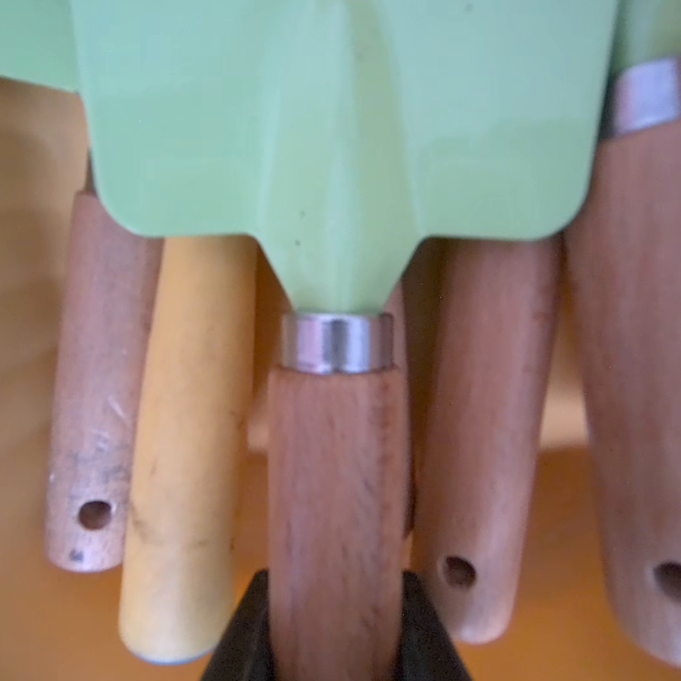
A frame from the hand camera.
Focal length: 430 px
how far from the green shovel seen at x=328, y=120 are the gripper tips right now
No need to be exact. ~9 centimeters
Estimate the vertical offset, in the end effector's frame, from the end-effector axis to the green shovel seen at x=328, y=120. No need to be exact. 9 centimeters up
